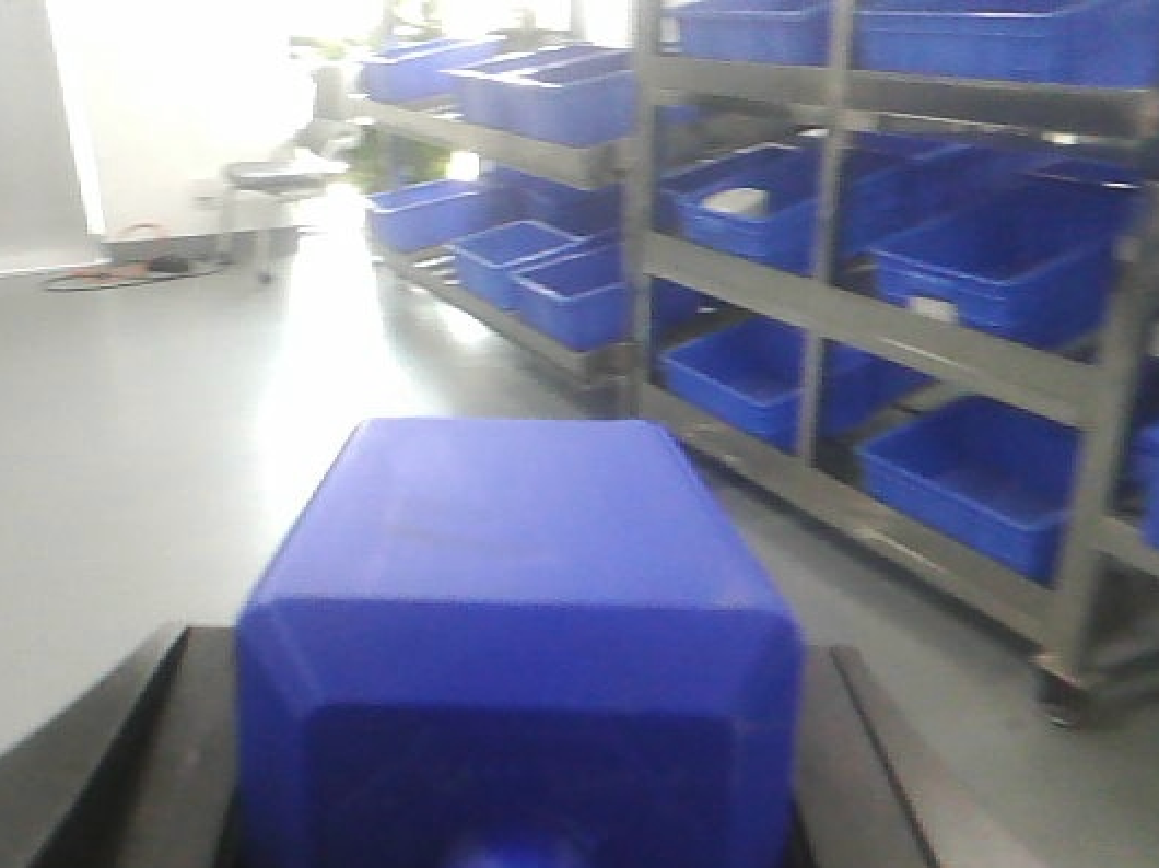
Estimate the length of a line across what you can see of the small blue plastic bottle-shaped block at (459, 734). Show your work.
Actual span: about 4.1 cm
Opposite edges: (241, 734), (792, 734)
Apparent span = 792 - 241 = 551 px
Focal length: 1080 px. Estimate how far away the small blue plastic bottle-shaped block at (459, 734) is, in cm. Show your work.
Distance from the camera = focal length * actual span / apparent span = 1080 * 4.1 / 551 = 8.0 cm
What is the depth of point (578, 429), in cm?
11.9
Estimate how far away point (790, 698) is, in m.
0.080
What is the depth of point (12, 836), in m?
0.072
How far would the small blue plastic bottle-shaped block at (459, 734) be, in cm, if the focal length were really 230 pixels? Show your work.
Distance from the camera = focal length * actual span / apparent span = 230 * 4.1 / 551 = 1.7 cm
